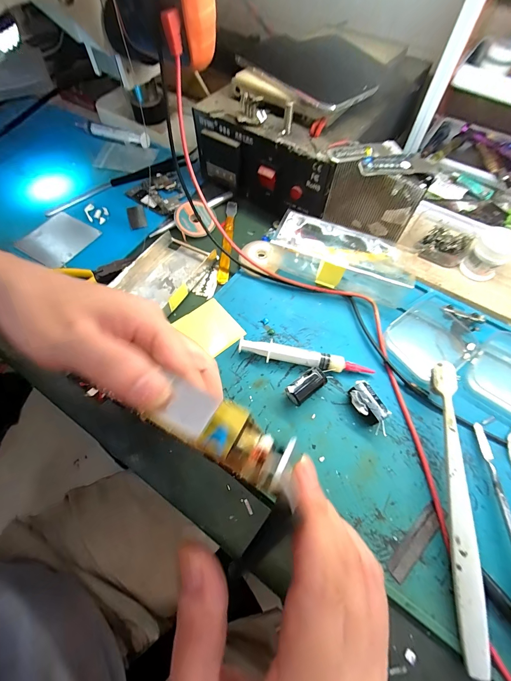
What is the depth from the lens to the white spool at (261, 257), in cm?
31.3
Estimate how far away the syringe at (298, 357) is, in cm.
26.1
